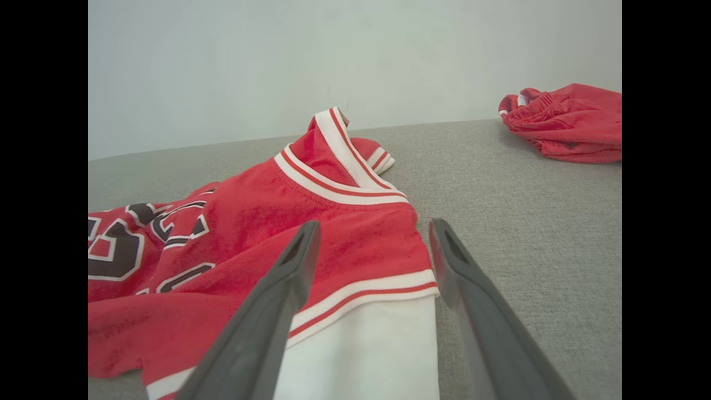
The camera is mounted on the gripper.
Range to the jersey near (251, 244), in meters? 0.183
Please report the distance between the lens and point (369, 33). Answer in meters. 0.512
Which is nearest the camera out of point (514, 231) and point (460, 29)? point (514, 231)
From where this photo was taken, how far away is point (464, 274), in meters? 0.077
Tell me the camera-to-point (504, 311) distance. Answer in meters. 0.063
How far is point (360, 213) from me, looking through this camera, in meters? 0.197
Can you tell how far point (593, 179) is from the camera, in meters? 0.221
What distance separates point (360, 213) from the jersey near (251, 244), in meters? 0.076
